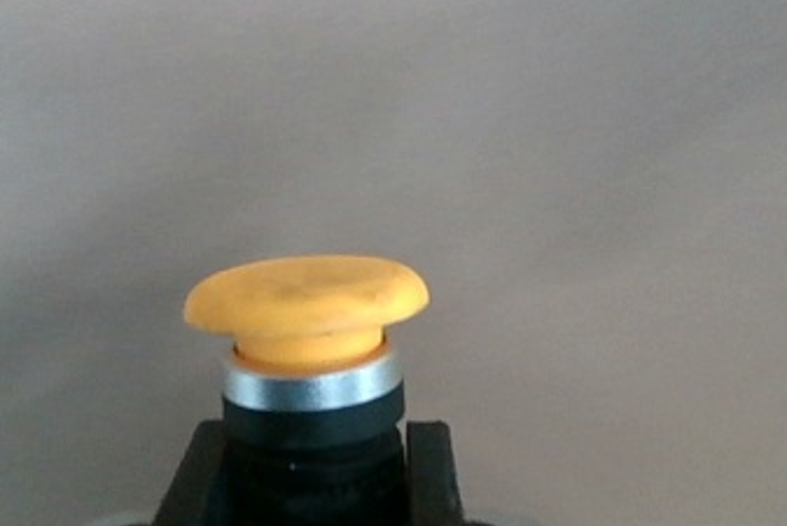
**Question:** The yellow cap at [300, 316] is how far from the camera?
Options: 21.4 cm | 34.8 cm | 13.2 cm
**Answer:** 13.2 cm

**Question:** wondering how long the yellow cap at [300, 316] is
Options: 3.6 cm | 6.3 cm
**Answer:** 3.6 cm

